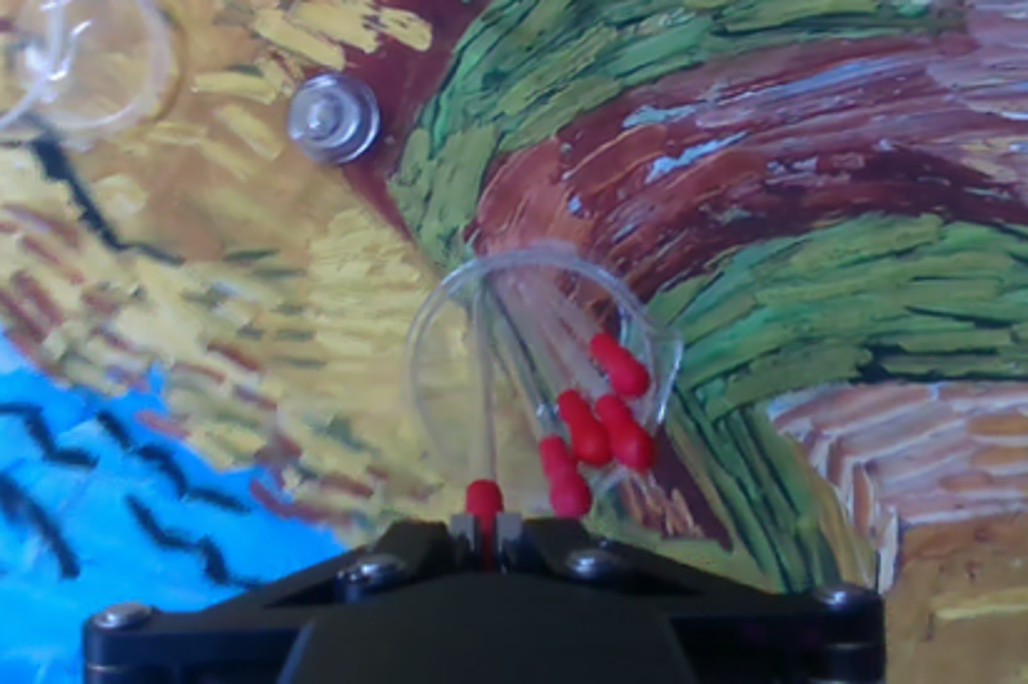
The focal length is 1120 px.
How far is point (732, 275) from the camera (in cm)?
46.6
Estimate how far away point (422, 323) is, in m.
0.480
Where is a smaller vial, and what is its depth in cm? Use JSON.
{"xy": [333, 118], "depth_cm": 47.7}
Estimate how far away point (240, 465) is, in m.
0.491
